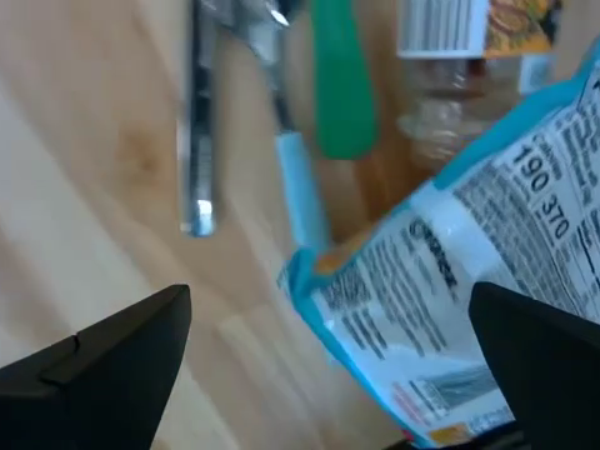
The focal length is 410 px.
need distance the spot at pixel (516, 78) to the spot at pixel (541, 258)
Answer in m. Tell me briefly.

Looks like 0.046 m.

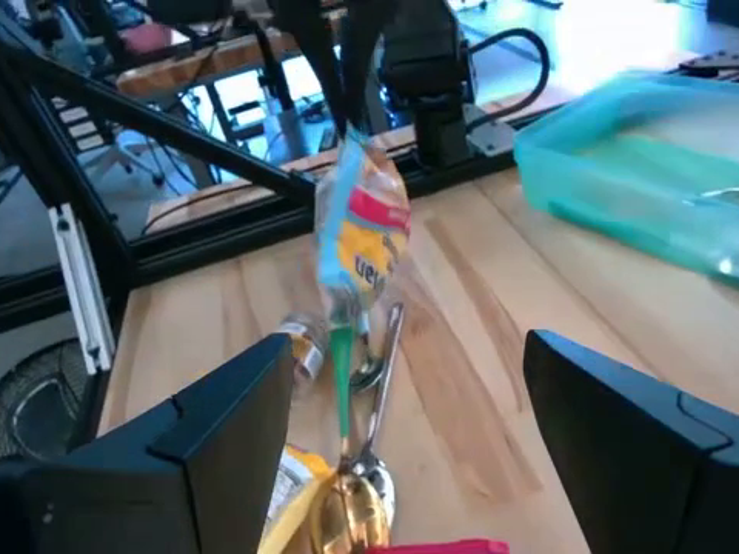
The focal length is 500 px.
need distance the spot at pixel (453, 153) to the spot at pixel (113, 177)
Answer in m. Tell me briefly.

Looks like 3.245 m.

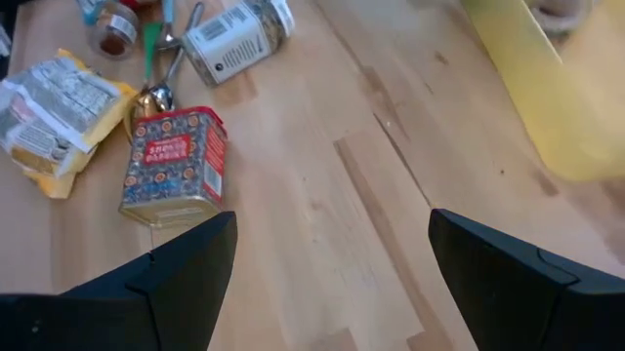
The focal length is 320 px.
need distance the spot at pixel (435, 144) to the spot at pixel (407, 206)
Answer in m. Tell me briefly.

Looks like 0.059 m.

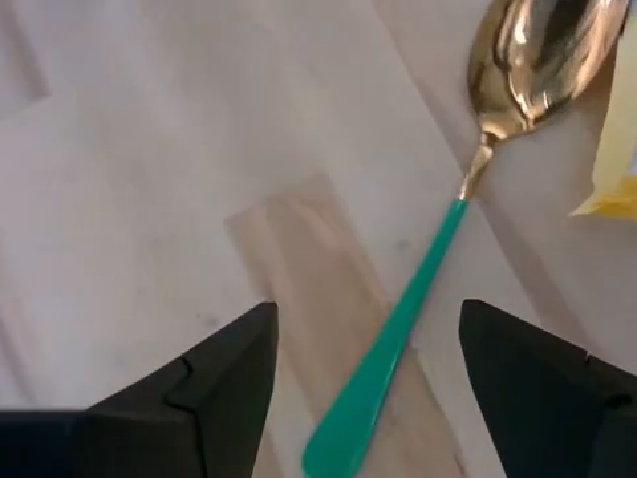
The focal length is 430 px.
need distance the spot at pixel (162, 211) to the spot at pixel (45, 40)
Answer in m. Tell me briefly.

Looks like 0.090 m.

